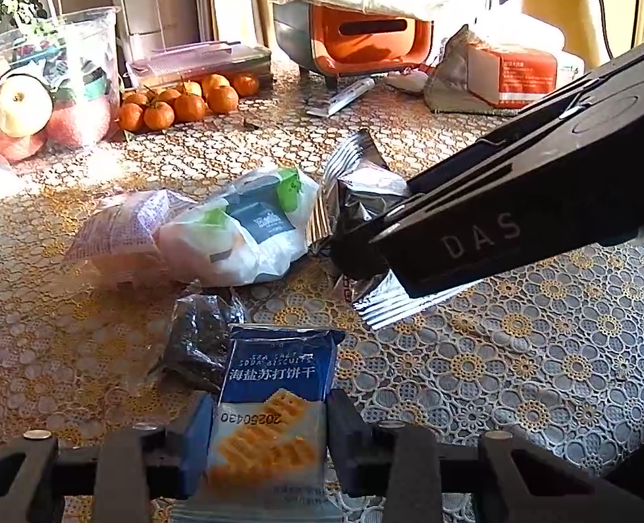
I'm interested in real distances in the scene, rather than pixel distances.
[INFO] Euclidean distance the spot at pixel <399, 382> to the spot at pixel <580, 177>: 18.0 centimetres
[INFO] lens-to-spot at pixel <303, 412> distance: 14.4 centimetres
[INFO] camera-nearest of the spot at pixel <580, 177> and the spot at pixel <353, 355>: the spot at pixel <580, 177>
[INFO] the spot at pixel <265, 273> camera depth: 28.9 centimetres
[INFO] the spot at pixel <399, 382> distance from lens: 24.7 centimetres
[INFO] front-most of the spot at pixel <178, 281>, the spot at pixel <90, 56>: the spot at pixel <178, 281>
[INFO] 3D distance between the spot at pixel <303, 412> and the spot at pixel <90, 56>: 49.3 centimetres
